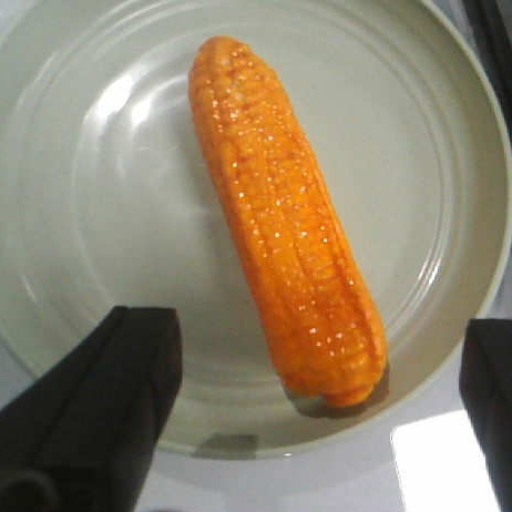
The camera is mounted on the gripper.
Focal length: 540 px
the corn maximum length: 13.6 cm
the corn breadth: 3.5 cm
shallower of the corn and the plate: the corn
